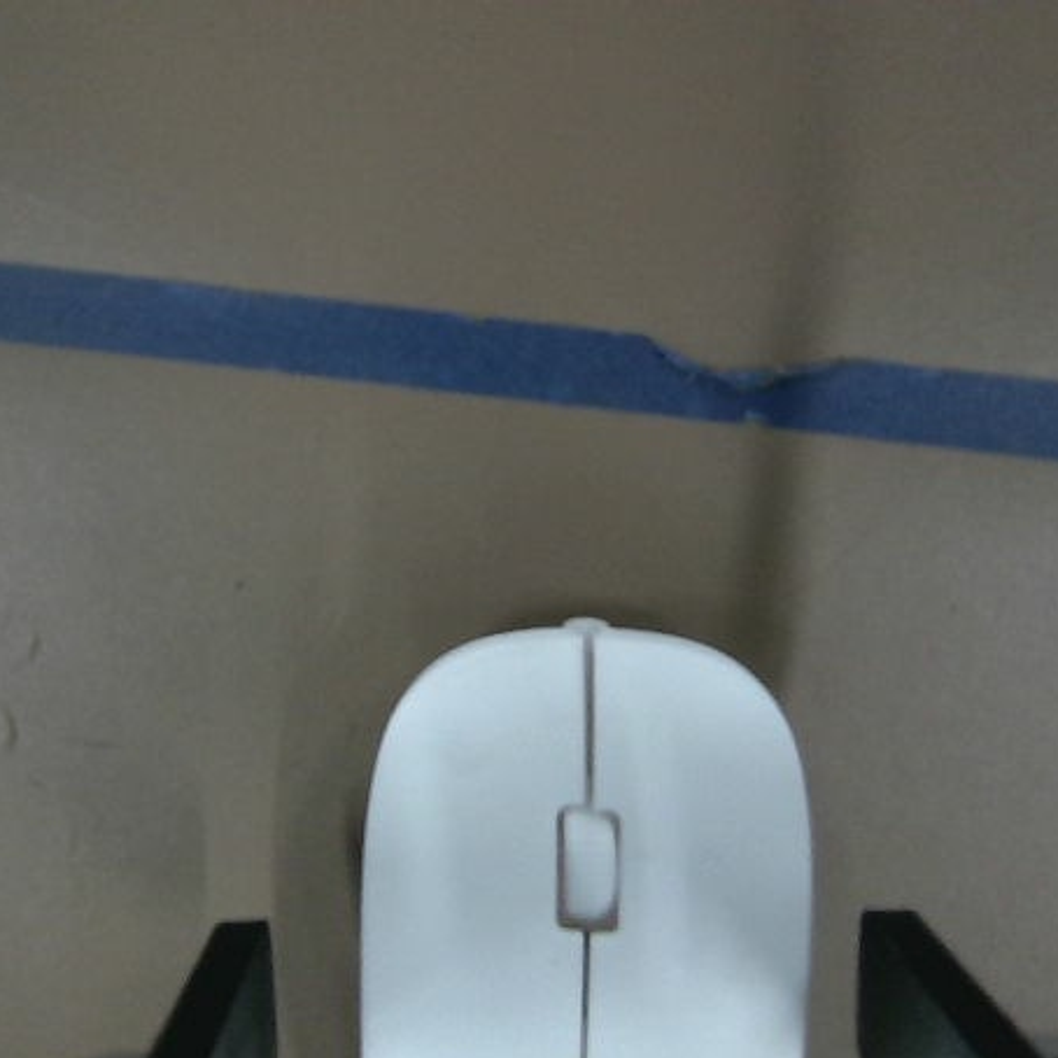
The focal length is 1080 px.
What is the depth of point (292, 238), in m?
0.14
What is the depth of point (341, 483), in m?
0.14
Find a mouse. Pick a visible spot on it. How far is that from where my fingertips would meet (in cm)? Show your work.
Where the fingertips would meet: pixel (559, 949), depth ≈ 16.0 cm
Mouse: pixel (586, 844), depth ≈ 13.4 cm
Forward = object depth - fingertip depth = 13.4 - 16.0 = -2.6 cm
Right of the fingertips ≈ 0.1 cm
Down from the fingertips ≈ -2.2 cm
Distance = √(forward² + right² + down²) = √((-2.6)² + 0.1² + (-2.2)²) = 3.4 cm
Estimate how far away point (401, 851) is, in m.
0.14
